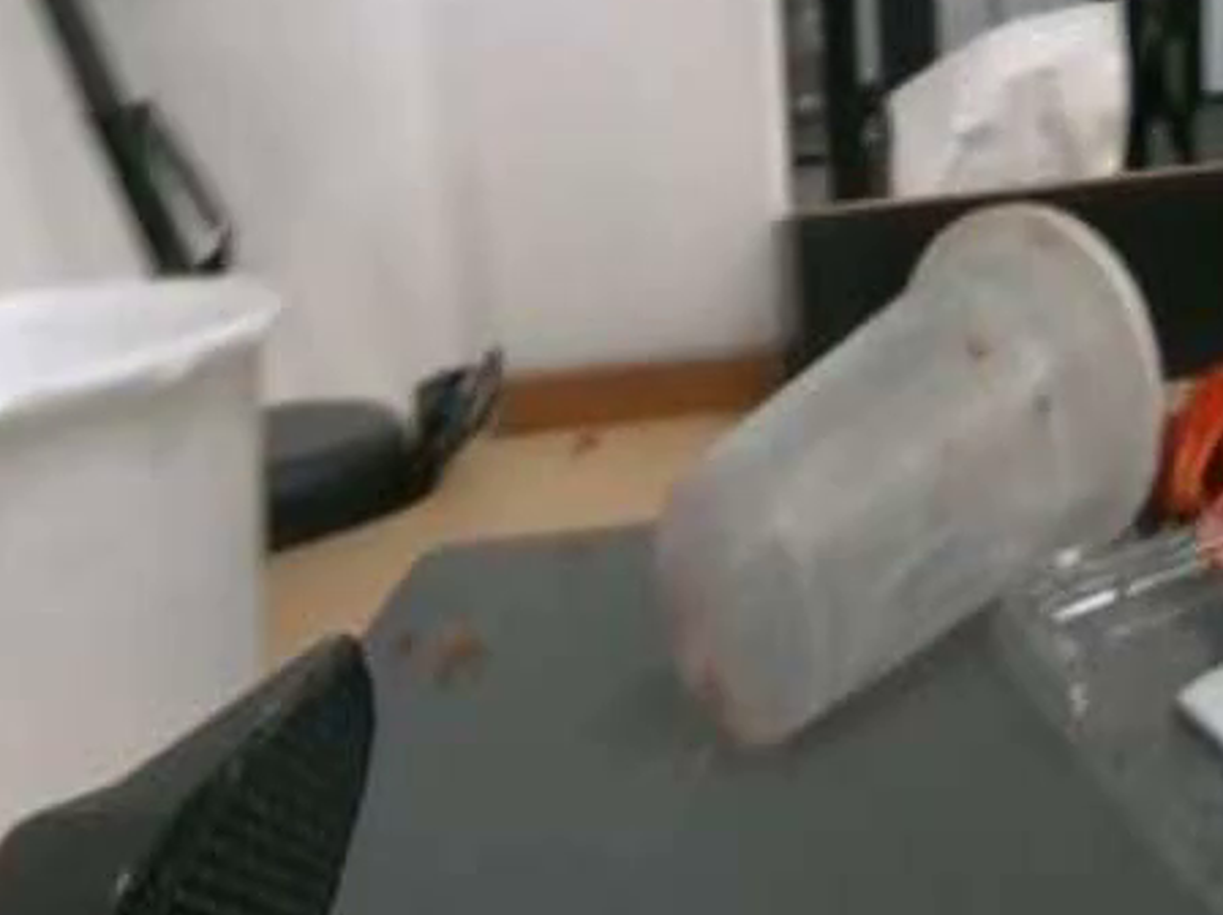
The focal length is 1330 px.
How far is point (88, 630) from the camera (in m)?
0.302
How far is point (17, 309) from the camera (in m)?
0.441
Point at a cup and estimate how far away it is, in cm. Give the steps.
Location: (916, 491)
Edges: (667, 606), (1147, 311)
Size in pixels = sqrt((1147 - 667)^2 + (606 - 311)^2) = 563 px
Real size ≈ 15.7 cm
Distance = focal length * real size / size in pixels = 1330 * 15.7 / 563 = 37.1 cm
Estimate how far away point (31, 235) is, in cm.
70.6
